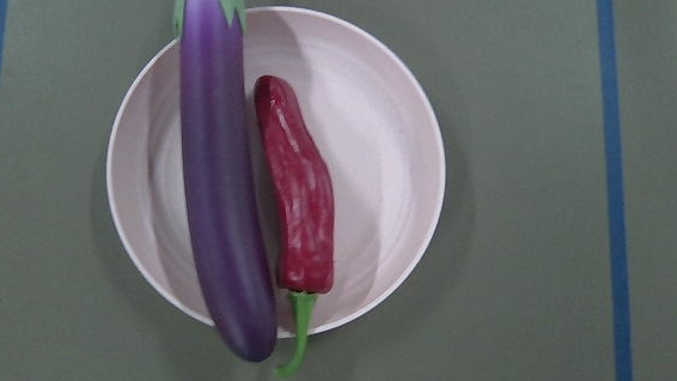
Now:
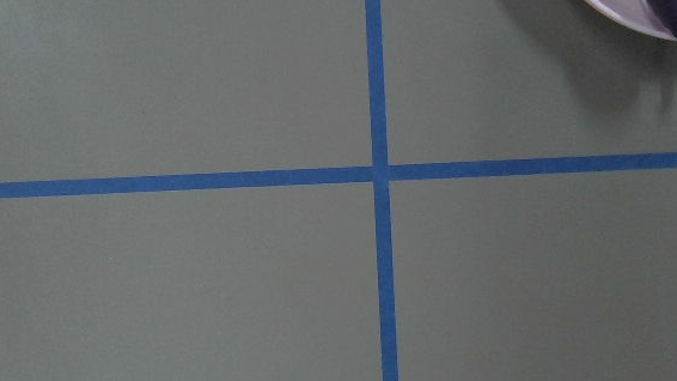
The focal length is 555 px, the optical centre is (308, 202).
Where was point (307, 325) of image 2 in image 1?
out of view
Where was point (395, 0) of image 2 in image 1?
[2, 252]
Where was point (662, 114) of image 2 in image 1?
out of view
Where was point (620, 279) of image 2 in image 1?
out of view
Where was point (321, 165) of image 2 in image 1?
out of view
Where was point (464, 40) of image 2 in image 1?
[65, 298]
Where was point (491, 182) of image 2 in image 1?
out of view
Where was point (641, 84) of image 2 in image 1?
[238, 359]
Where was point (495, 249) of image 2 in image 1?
out of view
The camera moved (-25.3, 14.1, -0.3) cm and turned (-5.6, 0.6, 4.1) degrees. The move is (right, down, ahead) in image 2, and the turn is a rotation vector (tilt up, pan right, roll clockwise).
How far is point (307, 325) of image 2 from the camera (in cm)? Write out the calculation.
In image 1: out of view, so can't triangulate
Estimated depth ≈ 35.6 cm
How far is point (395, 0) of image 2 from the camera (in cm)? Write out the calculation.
In image 1: (2, 252)
Lens distortion: small
Without the rotation = (2, 252) rotated by (5.6, -0.6, -4.1) degrees = (-1, 220)
Disparity in x = -1 − 395 = -396 px
Pixels from centre = -1 − 308 = -309 px
Depth = (focal length × move right − pixels from centre × move ahead) / disparity = (555 × (-25.3) − (-309) × (-0.3)) / (-396) = (-14041.5 − 92.7) / (-396) = -14134.2 / (-396) = 35.7 cm
